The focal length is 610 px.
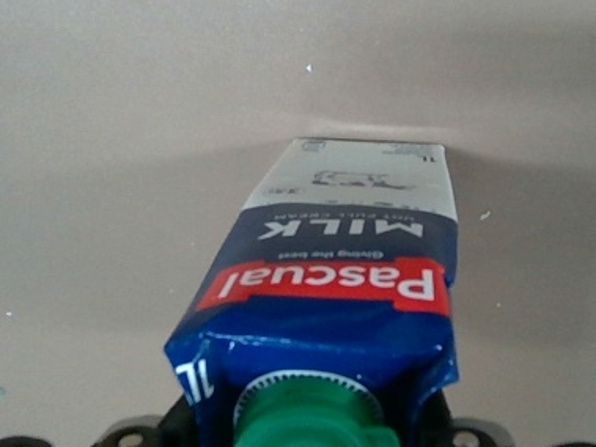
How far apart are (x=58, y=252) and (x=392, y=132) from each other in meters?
0.197

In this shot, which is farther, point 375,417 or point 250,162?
point 250,162

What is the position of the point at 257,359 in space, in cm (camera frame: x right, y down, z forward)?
(-0.8, 2.8, 13.0)

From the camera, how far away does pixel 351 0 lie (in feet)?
0.916

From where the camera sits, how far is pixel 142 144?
12.68 inches

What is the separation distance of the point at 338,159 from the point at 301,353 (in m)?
0.144

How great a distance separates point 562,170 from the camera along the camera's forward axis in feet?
0.949

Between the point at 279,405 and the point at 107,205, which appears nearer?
the point at 279,405

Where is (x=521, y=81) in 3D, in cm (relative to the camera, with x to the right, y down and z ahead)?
(10.6, -6.8, 27.8)

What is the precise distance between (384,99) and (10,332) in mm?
258

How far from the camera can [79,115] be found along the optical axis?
32.2cm

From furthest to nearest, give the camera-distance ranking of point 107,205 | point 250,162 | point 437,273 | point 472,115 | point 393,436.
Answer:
point 107,205
point 250,162
point 472,115
point 437,273
point 393,436

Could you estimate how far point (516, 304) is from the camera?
318 millimetres

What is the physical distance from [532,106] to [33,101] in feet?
0.828

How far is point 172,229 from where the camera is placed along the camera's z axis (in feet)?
1.103

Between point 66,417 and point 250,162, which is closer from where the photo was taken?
point 250,162

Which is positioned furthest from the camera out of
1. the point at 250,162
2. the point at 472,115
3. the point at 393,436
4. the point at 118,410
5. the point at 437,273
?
the point at 118,410

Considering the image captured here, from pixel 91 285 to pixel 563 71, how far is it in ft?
0.904

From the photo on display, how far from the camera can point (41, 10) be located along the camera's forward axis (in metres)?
0.307

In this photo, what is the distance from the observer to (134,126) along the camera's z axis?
0.320 meters

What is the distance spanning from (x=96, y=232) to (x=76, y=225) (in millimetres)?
12

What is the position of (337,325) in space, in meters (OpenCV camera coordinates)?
(0.009, 0.021, 0.131)

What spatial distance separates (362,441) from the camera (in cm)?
12.3
